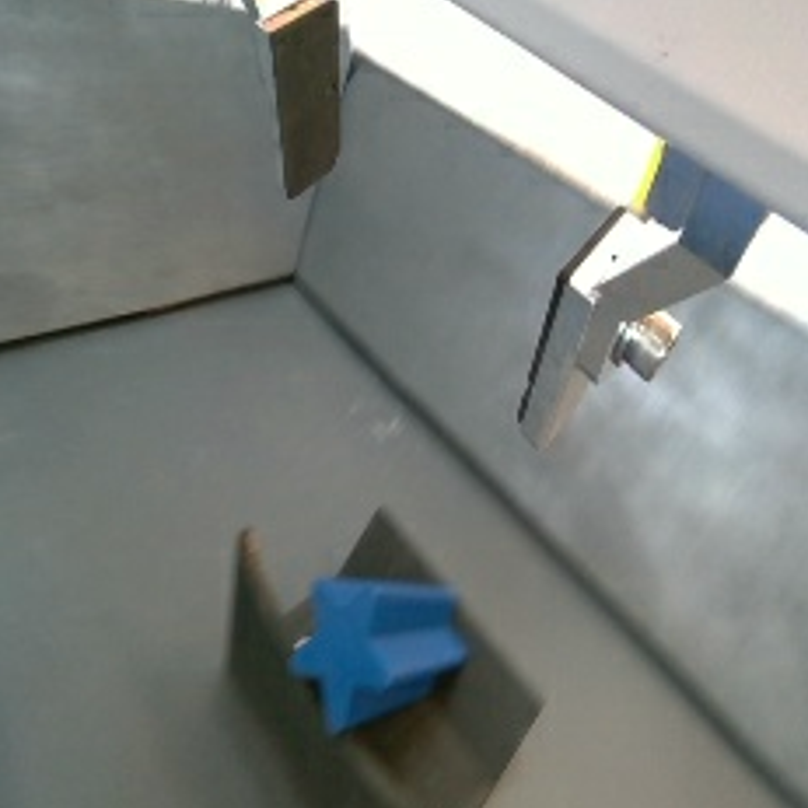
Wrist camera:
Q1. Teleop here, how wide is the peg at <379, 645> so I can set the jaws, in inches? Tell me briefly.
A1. Measured across, the peg at <379, 645> comes to 2.3 in.

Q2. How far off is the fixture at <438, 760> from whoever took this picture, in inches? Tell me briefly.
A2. From the viewpoint of this photo, the fixture at <438, 760> is 10.6 in away.

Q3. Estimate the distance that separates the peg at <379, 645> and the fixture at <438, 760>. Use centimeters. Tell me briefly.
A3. From the peg at <379, 645> to the fixture at <438, 760> it is 9.2 cm.

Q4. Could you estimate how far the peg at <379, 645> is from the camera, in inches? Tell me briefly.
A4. Seen from the camera, the peg at <379, 645> lies at a depth of 8.3 in.

